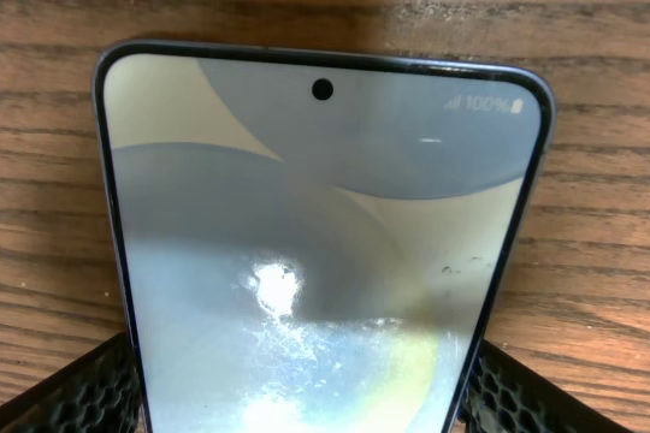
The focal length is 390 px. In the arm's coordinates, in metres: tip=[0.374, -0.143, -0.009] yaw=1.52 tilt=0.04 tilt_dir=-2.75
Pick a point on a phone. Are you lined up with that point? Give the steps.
Phone: at (319, 173)
Going straight down, the gripper lands at: (304, 355)
Gap right in the picture ≈ 0.003 m
Gap up in the picture ≈ 0.048 m
Picture right, in the arm's axes = (cos(yaw), sin(yaw)) = (cos(1.52), sin(1.52)) = (0.051, 0.999)
Picture up, in the arm's axes = (-sin(yaw), cos(yaw)) = (-0.999, 0.051)
Move = gap right × picture right + gap up × picture up = 0.003 × (0.051, 0.999) + 0.048 × (-0.999, 0.051) = (-0.048, 0.005) m
New position = tip + move = (0.374, -0.143) + (-0.048, 0.005) = (0.326, -0.138) m
Length of the move = √((-0.048)² + 0.005²) = 0.048 m
Lined up (within 0.02 m)? 0.048 ≥ 0.02, so no
